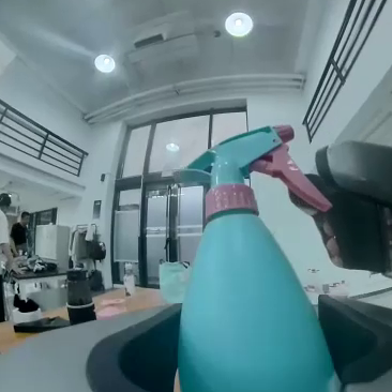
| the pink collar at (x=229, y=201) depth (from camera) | 0.098 meters |
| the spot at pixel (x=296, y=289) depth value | 0.054 meters |
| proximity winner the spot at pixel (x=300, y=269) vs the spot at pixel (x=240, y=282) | The spot at pixel (x=240, y=282) |
